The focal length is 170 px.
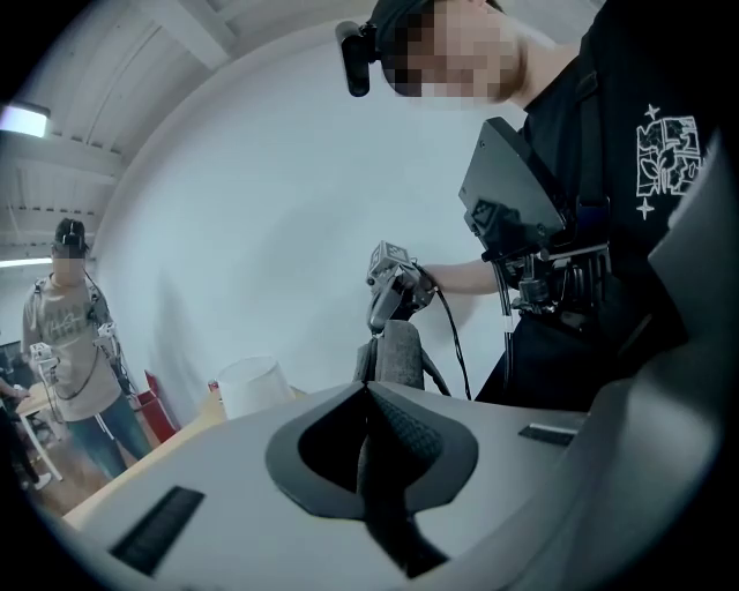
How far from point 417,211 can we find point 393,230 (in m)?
0.103

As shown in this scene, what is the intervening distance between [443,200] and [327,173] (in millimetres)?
415

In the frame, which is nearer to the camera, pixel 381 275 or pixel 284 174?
pixel 381 275

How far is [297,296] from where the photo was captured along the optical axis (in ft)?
1.893

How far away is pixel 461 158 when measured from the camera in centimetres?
49.6

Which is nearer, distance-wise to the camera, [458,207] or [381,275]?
[381,275]

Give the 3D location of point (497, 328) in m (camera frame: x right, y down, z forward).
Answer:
(0.450, 0.122, 0.523)

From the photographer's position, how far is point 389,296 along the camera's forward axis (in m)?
0.309

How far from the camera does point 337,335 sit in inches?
22.67

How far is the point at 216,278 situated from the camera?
60.6cm

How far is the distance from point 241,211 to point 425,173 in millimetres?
713

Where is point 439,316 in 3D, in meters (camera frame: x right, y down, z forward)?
(0.229, 0.075, 0.538)

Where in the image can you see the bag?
(398, 352)

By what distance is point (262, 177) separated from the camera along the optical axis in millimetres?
554

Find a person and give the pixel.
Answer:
(75, 346)

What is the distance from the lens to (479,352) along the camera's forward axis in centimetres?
53.3

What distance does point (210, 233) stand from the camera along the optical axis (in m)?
0.593

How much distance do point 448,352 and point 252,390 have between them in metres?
0.558

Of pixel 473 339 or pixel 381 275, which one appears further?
pixel 473 339
